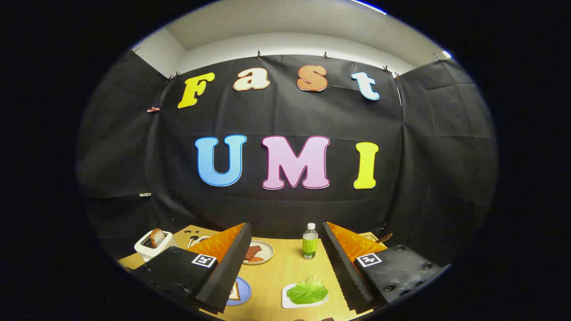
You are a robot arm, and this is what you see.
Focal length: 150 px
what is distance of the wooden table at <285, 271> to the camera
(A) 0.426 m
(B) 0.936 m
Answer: (A)
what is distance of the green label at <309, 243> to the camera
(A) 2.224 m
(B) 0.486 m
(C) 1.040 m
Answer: (B)
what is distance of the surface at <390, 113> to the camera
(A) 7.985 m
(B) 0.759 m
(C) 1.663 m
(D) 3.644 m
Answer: (B)
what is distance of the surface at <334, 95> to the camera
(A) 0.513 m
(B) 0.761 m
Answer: (B)
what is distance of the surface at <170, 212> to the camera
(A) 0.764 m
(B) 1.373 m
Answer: (A)
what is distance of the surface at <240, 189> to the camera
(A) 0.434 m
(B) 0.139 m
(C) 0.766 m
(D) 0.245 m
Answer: (C)
